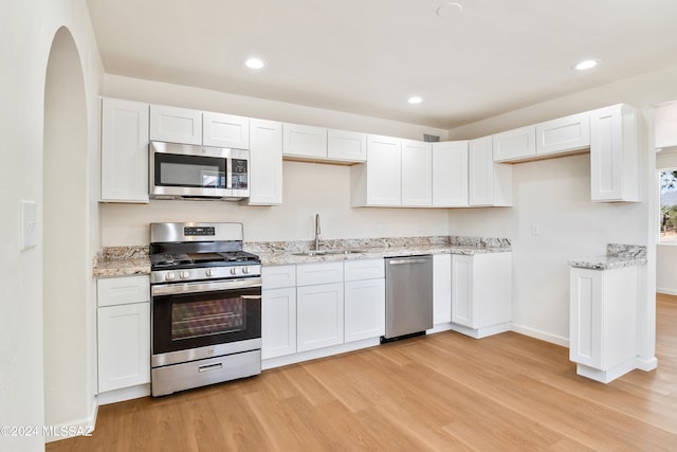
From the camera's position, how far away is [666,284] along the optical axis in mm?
5965

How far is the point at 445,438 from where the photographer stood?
6.95 feet

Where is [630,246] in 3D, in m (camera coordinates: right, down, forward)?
(2.52, 0.17, 3.15)

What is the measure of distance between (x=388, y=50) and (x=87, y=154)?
2097 mm

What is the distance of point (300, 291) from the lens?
3.19 metres

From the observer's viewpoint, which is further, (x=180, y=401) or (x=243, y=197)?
(x=243, y=197)

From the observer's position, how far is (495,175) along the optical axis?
399 cm

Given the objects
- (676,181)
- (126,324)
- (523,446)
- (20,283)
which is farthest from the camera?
(676,181)

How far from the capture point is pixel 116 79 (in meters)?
3.09

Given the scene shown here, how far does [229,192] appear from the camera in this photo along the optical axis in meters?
3.11

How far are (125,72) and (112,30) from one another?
0.72 m

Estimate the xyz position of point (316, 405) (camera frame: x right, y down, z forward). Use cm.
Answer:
(-15, 123, 249)

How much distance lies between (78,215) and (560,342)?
4241 mm

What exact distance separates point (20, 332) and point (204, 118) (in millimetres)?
2373

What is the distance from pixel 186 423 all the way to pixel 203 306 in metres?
0.78

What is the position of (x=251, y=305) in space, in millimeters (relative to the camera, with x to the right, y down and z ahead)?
(-699, 635, 2924)

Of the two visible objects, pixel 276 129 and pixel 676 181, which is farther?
pixel 676 181

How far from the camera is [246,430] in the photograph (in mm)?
2213

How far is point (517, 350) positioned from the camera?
11.6ft

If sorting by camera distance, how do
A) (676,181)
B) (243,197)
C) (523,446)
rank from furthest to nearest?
(676,181)
(243,197)
(523,446)

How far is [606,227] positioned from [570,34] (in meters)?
1.81

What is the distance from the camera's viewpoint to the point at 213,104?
345cm
